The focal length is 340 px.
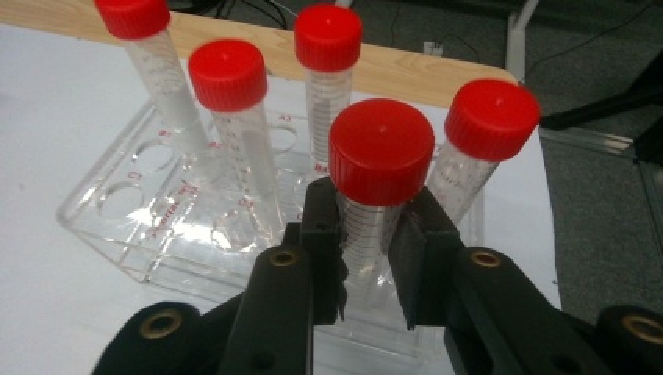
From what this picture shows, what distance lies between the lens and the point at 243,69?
9.0 centimetres

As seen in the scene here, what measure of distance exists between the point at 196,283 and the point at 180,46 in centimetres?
26.1

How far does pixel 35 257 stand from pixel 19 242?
0.016 m

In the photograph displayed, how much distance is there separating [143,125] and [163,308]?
0.375 ft

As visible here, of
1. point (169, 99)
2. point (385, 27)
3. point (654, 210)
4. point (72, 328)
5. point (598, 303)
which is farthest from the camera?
point (385, 27)

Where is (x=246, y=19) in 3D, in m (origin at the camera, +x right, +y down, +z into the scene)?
(-0.363, -0.719, 1.454)

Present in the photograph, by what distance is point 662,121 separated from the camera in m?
0.986

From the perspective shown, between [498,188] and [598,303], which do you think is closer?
[498,188]

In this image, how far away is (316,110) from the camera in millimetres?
122

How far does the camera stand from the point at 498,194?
0.222 m

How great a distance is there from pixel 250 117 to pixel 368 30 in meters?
1.468

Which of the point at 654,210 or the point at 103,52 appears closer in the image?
the point at 103,52

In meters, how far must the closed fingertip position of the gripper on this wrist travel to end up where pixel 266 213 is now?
0.047

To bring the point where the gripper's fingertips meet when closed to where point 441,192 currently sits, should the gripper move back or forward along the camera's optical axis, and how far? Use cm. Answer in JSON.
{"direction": "back", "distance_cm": 1.7}

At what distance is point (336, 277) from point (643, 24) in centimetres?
209.5

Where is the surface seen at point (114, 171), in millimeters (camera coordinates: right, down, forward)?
(-88, -6, 138)

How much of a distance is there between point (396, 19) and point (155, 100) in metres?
1.538

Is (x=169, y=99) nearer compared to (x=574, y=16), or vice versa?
(x=169, y=99)

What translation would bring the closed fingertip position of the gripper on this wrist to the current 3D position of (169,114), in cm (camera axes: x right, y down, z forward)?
(-7.8, -3.7, 3.3)

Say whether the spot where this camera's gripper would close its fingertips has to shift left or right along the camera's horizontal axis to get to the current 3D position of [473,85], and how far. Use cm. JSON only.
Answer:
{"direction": "right", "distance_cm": 2.8}

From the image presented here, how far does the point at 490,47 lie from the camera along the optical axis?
135.9 centimetres

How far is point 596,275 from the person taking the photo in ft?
2.766

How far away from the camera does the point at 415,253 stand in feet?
0.250

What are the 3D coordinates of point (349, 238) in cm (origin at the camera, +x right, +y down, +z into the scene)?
(0.4, 1.2, 8.2)

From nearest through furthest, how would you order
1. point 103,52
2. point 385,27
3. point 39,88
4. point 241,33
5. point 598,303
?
point 39,88
point 103,52
point 241,33
point 598,303
point 385,27

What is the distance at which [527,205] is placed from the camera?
21.7cm

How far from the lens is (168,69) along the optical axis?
12.9 cm
